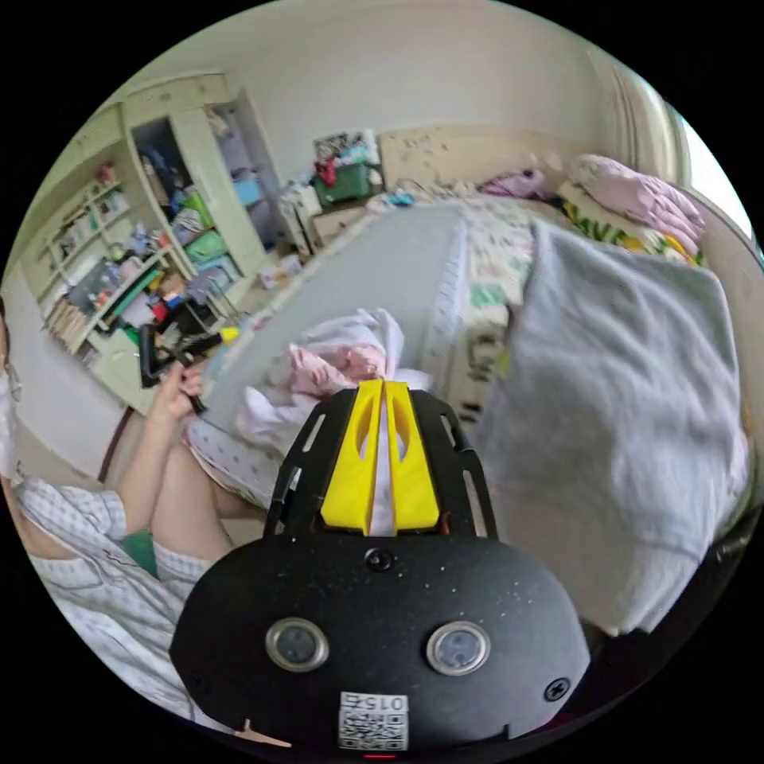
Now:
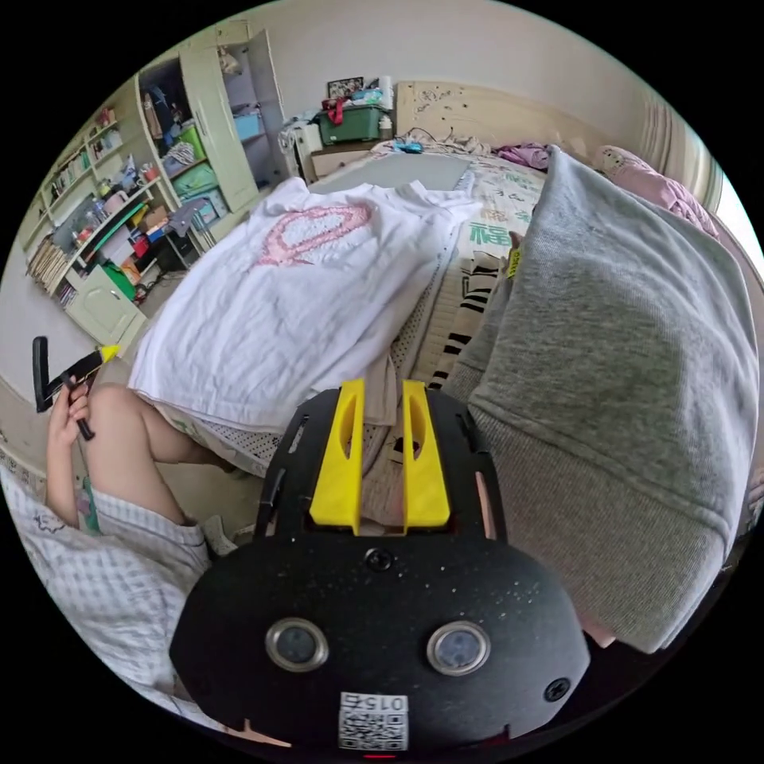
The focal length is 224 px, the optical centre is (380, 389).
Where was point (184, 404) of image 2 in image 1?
[241, 477]
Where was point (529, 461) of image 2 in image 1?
[526, 508]
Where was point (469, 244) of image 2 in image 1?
[470, 309]
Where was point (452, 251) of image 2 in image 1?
[458, 317]
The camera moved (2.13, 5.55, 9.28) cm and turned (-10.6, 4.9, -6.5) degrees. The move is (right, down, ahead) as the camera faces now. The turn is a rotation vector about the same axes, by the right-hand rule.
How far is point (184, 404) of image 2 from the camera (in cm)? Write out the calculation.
In image 1: (241, 477)
Lens distortion: too large to triangulate
Estimated depth ≈ 37.1 cm
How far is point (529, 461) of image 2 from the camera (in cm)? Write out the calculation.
In image 1: (526, 508)
Lens distortion: too large to triangulate
Estimated depth ≈ 13.4 cm
